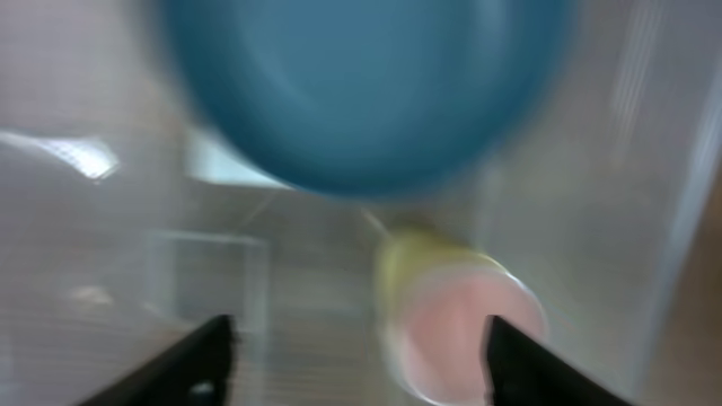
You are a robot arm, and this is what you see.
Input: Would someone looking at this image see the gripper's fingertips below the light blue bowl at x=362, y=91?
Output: yes
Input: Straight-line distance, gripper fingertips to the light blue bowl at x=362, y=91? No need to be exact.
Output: 17cm
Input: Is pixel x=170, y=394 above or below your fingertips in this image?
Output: below
